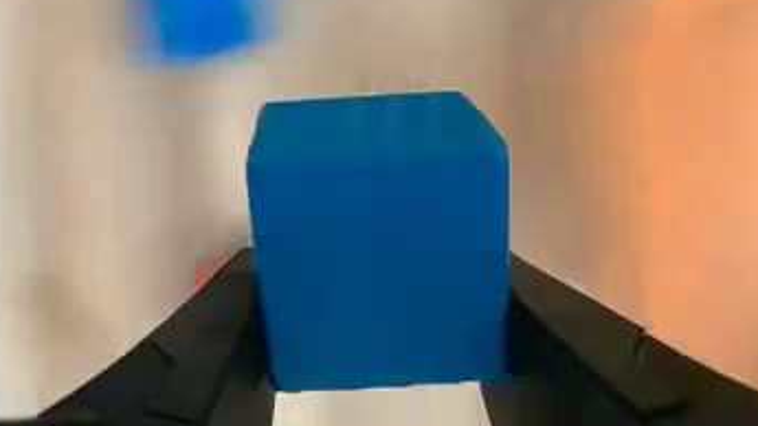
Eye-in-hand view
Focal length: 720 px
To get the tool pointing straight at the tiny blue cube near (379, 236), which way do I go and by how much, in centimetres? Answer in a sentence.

0.3 centimetres left and 1.8 centimetres up should do it.

